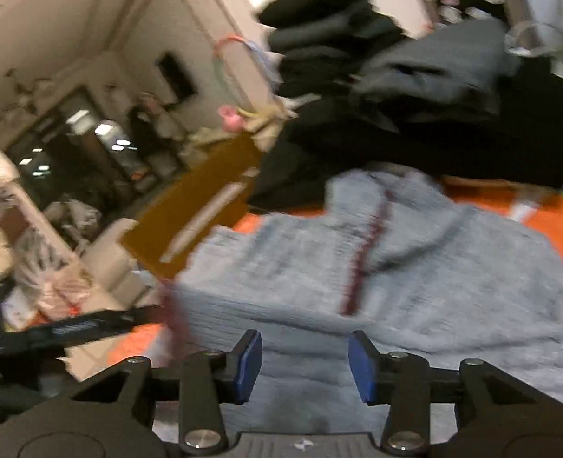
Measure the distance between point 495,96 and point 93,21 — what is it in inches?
175.27

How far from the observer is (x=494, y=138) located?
1.084 ft

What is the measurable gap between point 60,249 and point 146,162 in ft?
9.208

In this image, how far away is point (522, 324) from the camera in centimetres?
21.3

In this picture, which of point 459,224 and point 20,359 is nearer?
point 20,359

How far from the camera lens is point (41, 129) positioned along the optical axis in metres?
3.629

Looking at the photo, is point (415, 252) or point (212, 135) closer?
point (415, 252)

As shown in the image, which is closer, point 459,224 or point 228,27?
point 459,224

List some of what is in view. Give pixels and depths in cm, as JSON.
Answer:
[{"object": "cardigan", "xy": [432, 278], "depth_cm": 32.8}]

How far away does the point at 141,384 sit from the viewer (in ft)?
0.237

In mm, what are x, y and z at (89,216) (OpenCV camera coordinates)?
(-1986, -154, 3184)

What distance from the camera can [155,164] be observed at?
15.376 feet

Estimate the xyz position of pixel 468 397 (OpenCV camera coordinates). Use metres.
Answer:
(0.043, 0.039, 0.064)

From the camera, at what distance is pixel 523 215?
330 mm

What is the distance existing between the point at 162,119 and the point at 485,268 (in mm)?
4892

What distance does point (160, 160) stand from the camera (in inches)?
185.00

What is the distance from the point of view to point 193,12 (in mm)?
2892

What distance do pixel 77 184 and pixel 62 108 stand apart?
1.137 meters
